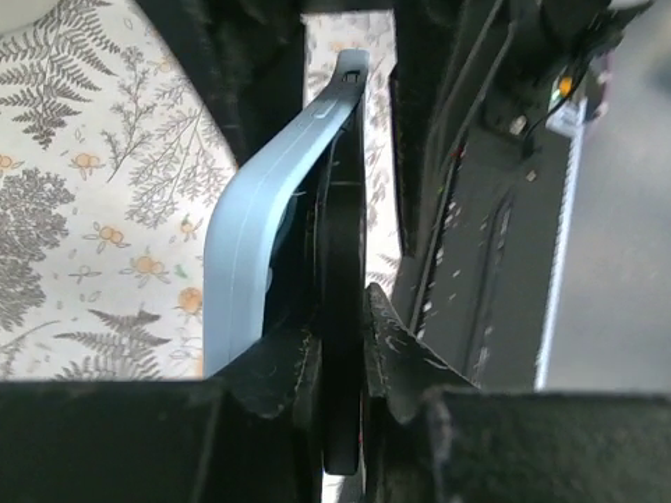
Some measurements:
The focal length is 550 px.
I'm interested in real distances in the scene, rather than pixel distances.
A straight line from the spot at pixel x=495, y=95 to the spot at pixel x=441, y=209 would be 13.6 centimeters long.
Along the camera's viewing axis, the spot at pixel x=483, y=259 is 50.0 centimeters out.
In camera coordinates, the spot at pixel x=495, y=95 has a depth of 53.5 centimeters.
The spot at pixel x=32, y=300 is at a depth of 38.9 centimeters.
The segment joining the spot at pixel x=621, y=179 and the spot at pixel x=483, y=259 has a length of 20.4 centimeters.
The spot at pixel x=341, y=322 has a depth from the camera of 10.2 centimeters.
